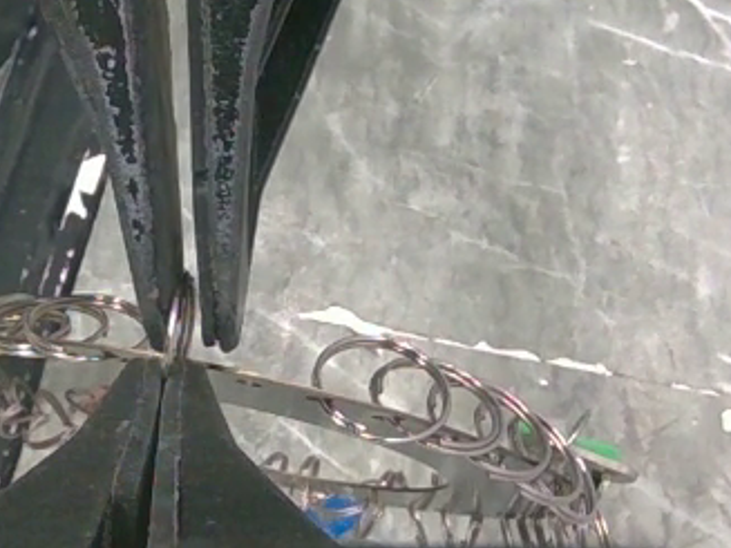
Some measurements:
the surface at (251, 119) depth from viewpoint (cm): 13.2
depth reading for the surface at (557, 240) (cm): 38.3
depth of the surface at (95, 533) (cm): 7.9
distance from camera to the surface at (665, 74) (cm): 39.9
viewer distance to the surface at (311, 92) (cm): 41.8
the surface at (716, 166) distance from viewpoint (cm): 38.4
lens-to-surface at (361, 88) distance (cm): 41.4
